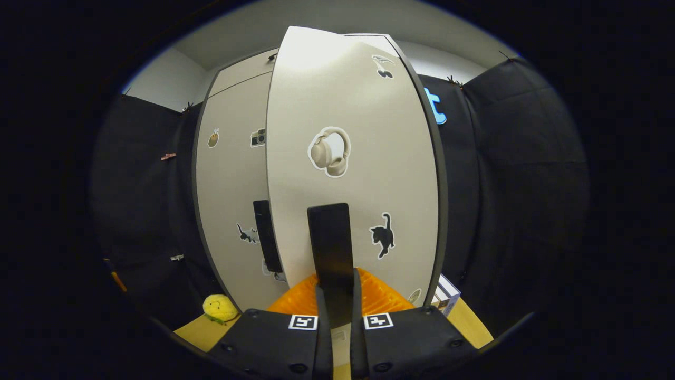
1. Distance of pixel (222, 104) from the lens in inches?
8.6 inches.
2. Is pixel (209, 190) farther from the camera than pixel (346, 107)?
Yep.
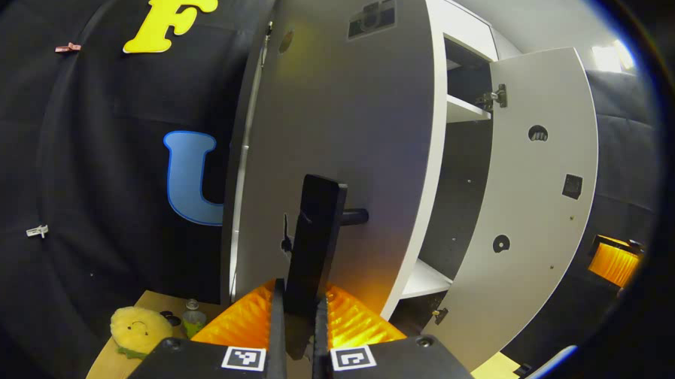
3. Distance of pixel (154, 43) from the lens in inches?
4.7 inches.
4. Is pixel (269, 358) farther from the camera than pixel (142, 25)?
Nope.
